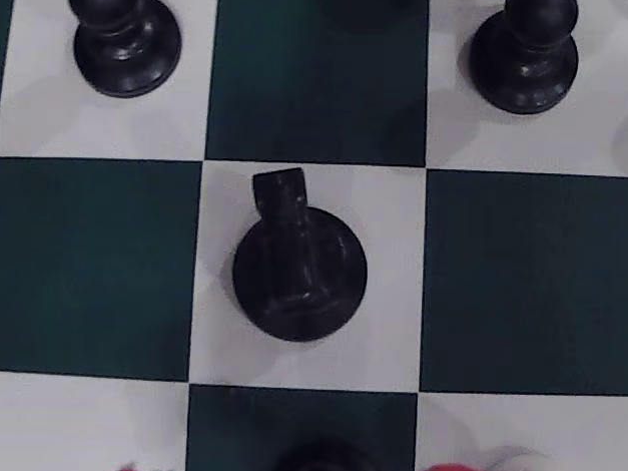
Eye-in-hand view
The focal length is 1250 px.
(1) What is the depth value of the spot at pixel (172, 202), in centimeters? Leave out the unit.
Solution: 20.7
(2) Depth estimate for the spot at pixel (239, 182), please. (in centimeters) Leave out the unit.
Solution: 20.8
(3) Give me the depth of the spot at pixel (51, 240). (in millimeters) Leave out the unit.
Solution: 207
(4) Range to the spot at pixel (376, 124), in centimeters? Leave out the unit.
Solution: 20.8
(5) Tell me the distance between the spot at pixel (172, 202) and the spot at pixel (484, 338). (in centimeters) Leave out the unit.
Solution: 5.6
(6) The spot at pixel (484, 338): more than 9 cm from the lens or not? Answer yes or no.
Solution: yes
